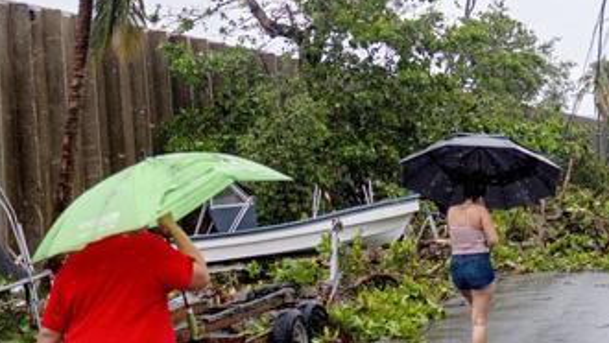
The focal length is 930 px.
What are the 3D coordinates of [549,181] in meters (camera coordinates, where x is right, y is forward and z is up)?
(2.32, 8.81, -0.09)

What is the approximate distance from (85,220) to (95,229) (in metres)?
0.11

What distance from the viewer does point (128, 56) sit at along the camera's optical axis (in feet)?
53.5

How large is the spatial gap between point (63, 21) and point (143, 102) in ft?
9.59

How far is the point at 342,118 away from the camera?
1909 centimetres

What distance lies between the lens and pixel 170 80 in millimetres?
19771

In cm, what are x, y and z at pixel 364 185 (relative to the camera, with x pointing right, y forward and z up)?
(126, 1948, -28)

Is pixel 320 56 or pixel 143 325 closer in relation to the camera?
pixel 143 325

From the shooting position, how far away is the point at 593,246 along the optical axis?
1888 cm

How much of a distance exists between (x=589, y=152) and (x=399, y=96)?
30.3ft

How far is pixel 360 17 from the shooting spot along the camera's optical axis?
61.6 feet

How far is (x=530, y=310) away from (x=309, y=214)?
677 centimetres

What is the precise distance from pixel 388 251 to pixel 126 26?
5.62m

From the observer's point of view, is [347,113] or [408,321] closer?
[408,321]

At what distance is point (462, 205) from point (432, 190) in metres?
0.97

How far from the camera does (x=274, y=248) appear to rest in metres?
13.8

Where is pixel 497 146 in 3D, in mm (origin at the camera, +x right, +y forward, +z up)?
(1757, 8430, 228)

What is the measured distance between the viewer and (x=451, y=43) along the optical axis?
19.2m

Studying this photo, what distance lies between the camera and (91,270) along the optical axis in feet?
14.4

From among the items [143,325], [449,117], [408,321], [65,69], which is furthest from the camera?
[449,117]

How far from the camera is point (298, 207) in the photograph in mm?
18604

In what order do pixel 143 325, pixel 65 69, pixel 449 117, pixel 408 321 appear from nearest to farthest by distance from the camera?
1. pixel 143 325
2. pixel 408 321
3. pixel 65 69
4. pixel 449 117

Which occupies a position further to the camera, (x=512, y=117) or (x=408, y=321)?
(x=512, y=117)
